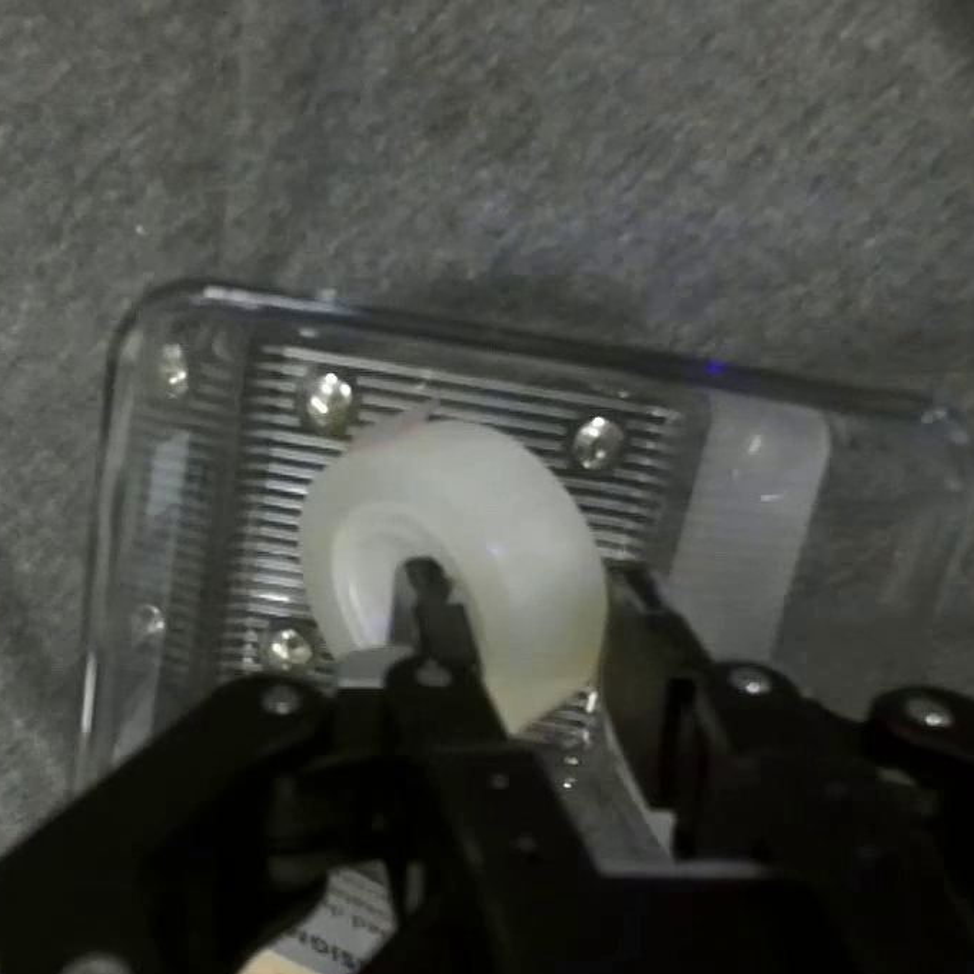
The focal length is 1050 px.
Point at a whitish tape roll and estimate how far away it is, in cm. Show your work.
Pixel: (435, 491)
Edge pixels: (308, 493), (604, 626)
Size in pixels = sqrt((604 - 308)^2 + (626 - 493)^2) = 325 px
Actual size ≈ 5.7 cm
Depth = focal length * actual size / size in pixels = 1050 * 5.7 / 325 = 18.4 cm
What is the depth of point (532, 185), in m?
0.180
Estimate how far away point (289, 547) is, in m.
0.202
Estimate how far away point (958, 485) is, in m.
0.185
